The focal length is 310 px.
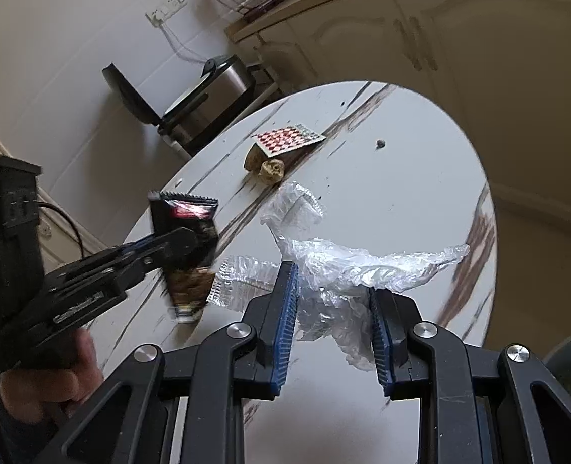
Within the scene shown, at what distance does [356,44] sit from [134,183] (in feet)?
3.395

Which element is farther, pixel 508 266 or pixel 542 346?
pixel 508 266

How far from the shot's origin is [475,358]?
7.0cm

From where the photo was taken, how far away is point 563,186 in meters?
0.519

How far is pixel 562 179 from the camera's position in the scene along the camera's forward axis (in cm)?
51.1

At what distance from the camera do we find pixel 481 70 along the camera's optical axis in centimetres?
47.8

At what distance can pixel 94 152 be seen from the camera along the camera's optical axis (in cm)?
108.9

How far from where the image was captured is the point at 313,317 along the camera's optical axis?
4.72 inches

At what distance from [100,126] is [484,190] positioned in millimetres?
1334

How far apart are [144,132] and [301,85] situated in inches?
26.85

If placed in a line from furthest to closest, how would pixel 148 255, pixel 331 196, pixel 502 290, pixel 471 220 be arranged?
pixel 502 290
pixel 331 196
pixel 148 255
pixel 471 220

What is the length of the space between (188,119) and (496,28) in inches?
36.46

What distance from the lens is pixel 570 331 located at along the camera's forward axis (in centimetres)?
50.7

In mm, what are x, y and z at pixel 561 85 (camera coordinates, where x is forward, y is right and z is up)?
(346, 500, 257)

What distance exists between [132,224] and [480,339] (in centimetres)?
139.9

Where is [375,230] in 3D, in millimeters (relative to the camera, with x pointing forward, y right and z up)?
(205, 61, 0)

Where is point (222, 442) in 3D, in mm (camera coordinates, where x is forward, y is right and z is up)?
(51, -14, -42)

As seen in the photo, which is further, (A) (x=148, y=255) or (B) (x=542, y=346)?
(B) (x=542, y=346)

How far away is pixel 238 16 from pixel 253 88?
44.7cm

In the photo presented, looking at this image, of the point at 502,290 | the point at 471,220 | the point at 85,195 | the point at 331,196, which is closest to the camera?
the point at 471,220

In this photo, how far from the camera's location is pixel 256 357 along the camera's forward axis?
0.267 ft

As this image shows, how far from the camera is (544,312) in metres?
0.583

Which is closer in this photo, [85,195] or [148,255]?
[148,255]
